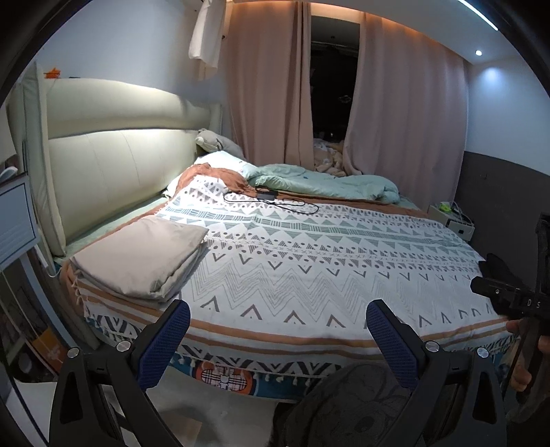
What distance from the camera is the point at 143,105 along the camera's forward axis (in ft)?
2.540

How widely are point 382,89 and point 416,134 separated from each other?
517mm

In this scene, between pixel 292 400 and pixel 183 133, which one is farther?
pixel 183 133

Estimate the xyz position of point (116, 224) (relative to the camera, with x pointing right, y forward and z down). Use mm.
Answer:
(-654, 686, -61)

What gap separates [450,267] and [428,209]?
145.6cm

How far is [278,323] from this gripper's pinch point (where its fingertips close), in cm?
26.6

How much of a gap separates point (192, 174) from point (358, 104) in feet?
4.762

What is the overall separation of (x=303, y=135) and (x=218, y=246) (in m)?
1.473

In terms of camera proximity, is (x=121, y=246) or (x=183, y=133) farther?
(x=183, y=133)

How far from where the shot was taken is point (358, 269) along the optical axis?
573mm

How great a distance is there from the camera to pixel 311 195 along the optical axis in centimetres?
125.3

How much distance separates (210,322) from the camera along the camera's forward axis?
35.0 cm

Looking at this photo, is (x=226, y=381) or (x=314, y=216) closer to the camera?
(x=226, y=381)

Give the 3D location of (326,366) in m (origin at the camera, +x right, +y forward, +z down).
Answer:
(0.106, 0.379, 0.269)

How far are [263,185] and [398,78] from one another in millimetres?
1656

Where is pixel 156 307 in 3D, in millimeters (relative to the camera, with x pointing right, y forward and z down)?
(-234, 353, 136)

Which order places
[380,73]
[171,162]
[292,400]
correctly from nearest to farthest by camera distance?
[292,400], [171,162], [380,73]

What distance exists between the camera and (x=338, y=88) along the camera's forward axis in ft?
5.830

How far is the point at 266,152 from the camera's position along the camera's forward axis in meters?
1.803

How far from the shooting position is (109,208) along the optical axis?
677 millimetres

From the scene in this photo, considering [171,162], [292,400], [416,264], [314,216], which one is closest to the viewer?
[292,400]

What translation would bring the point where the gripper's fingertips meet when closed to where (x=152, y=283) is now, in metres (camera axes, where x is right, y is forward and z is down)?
(-0.242, 0.227, 0.052)

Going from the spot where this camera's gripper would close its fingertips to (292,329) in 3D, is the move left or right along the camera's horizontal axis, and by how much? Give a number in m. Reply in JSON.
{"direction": "right", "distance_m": 0.029}

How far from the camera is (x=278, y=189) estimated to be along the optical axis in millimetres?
1385

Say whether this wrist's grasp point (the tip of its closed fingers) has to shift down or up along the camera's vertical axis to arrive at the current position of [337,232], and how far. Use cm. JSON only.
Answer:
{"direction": "up", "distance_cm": 5.8}

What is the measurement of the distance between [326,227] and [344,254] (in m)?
0.224

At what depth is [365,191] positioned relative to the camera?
4.586 ft
